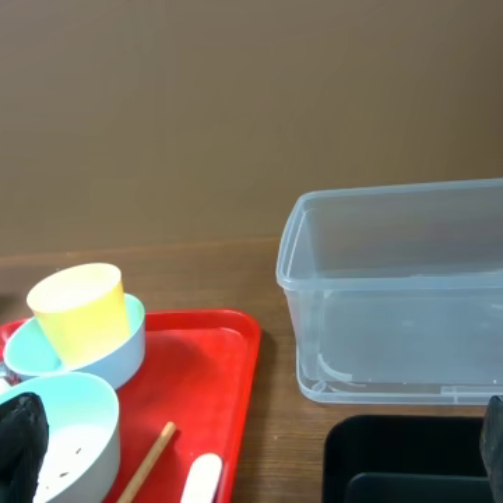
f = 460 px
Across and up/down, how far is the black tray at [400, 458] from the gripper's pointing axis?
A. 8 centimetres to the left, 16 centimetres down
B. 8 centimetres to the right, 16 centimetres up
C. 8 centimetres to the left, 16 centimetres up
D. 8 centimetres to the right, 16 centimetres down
D
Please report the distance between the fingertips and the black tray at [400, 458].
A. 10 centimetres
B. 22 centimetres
B
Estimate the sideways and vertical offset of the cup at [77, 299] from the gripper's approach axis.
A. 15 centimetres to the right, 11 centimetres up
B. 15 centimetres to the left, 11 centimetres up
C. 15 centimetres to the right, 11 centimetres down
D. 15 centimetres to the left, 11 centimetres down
D
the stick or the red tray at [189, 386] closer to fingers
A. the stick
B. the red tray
A
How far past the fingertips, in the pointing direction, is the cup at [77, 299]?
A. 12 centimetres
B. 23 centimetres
B
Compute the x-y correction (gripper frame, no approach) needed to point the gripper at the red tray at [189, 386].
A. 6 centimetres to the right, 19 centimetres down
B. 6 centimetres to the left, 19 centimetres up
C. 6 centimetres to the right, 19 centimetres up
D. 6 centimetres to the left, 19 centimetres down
D
